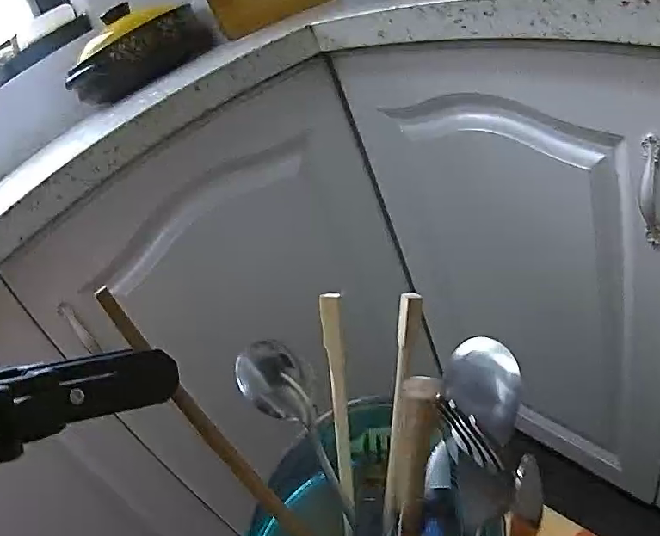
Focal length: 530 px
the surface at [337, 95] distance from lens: 68.4 cm
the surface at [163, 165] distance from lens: 57.6 cm
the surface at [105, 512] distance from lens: 62.1 cm
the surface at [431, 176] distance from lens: 64.7 cm
